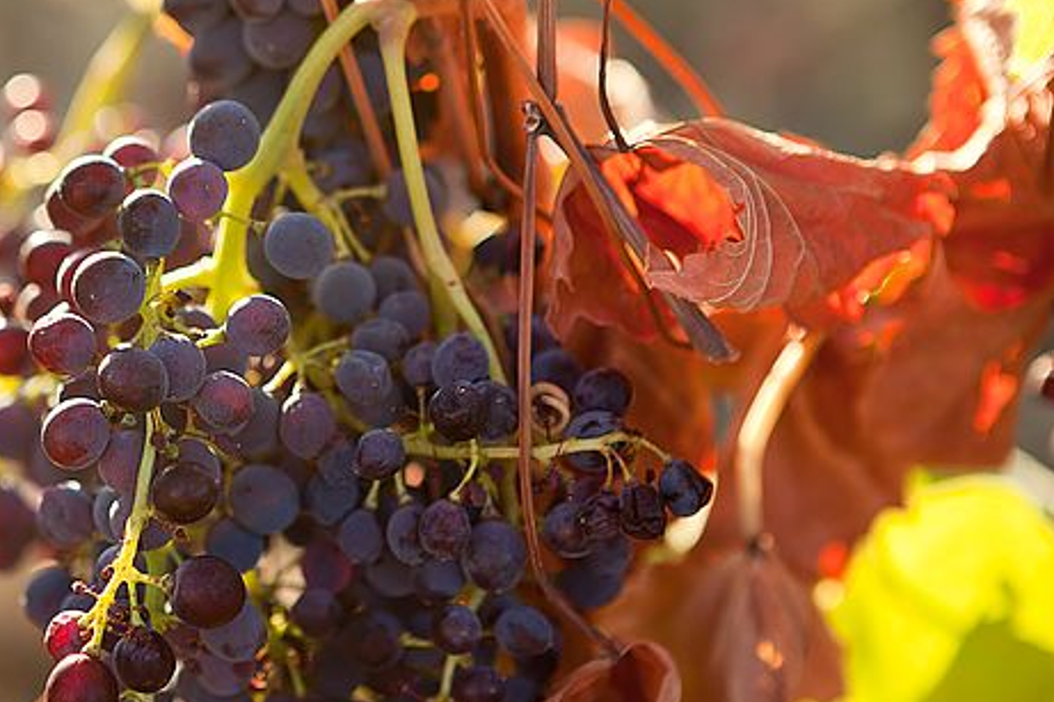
**What depth would a depth sensor at the camera report for the grapevine leaf at pixel (x=940, y=307), in centimeters? Return JSON.**
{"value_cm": 59.6}

**How far is pixel (x=305, y=190) to pixel (x=680, y=163), in centimeters? Return JSON.**
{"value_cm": 6.7}

**Tell me the distance between the camera and the vine stem at pixel (x=414, y=174). Answer in centimeters. Return JSON.**
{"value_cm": 54.6}

**What's the as-the-crow-flies distance from the grape cluster at pixel (x=273, y=554) to the grapevine leaf at pixel (x=940, y=307), in centimeters? Return JSON.**
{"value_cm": 13.6}

**Depth of the grape cluster at pixel (x=273, y=554) from the viewer, in centimeters? Return JSON.**
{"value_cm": 56.5}

**Say the depth of pixel (x=446, y=529). Answer in centimeters. Return JSON.**
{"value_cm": 52.7}

**i need the depth for pixel (x=680, y=163)
Answer in centimeters. Return JSON.**
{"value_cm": 56.0}

**Distance from pixel (x=981, y=220) to the vine stem at pixel (x=414, y=174), in centimeters? Return JSON.**
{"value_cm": 11.8}

